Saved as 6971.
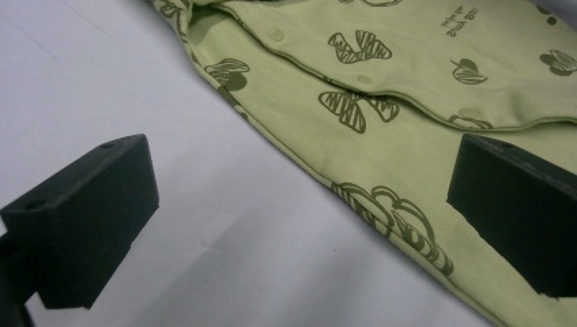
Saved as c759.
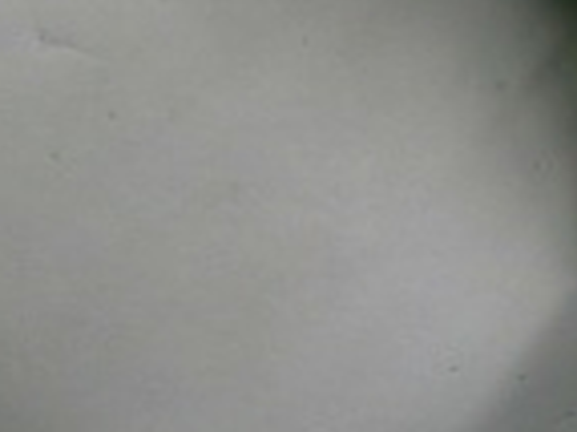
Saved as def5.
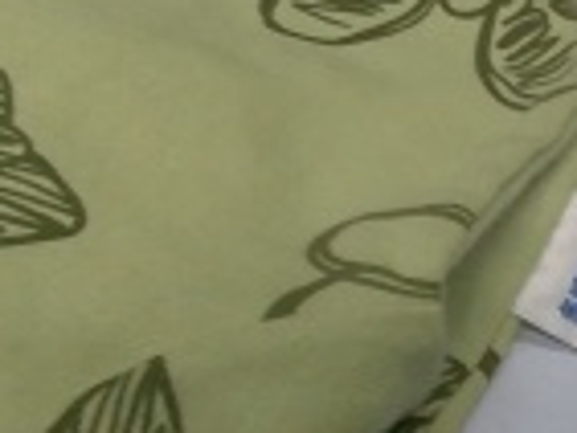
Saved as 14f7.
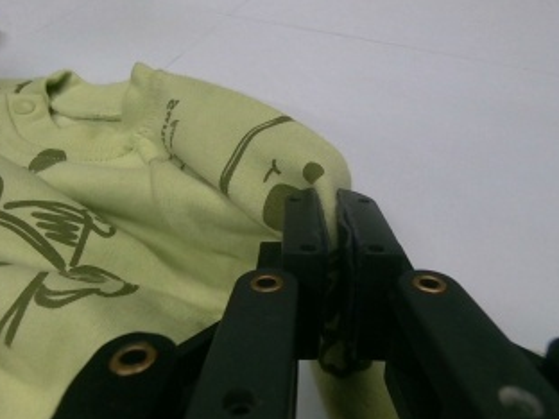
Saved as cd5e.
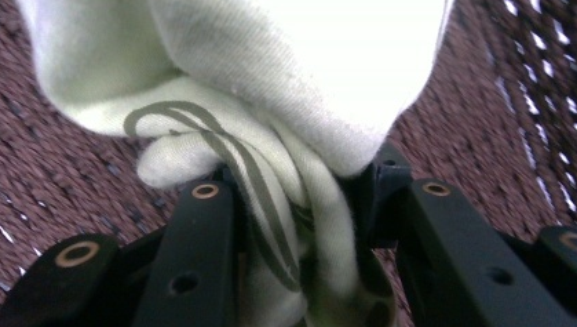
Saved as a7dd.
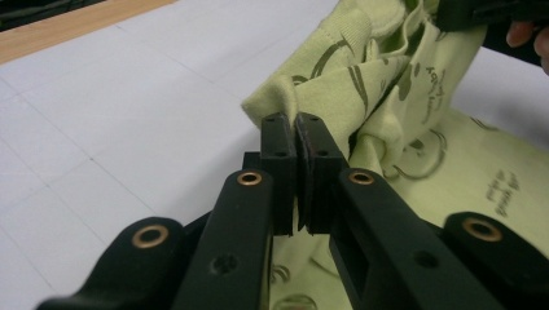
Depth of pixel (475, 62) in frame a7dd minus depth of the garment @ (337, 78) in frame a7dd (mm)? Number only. 185
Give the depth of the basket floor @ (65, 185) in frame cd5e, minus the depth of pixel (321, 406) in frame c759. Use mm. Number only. 23
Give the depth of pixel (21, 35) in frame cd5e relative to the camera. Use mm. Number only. 106
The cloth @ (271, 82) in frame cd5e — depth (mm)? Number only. 77
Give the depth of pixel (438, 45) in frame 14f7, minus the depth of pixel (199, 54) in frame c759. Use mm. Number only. 127
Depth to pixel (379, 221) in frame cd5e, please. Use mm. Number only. 83
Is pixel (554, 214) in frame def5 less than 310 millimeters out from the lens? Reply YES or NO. YES.
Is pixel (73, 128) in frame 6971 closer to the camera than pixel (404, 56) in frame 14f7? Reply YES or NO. YES.
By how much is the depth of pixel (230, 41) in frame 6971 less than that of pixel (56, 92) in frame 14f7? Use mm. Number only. 35
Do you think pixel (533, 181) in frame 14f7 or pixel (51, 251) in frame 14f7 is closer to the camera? pixel (51, 251) in frame 14f7
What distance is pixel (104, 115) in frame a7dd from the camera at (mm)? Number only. 227
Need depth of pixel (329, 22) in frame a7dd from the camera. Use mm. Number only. 160
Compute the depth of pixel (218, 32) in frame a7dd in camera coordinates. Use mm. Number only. 324
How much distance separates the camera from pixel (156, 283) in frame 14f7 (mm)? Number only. 120
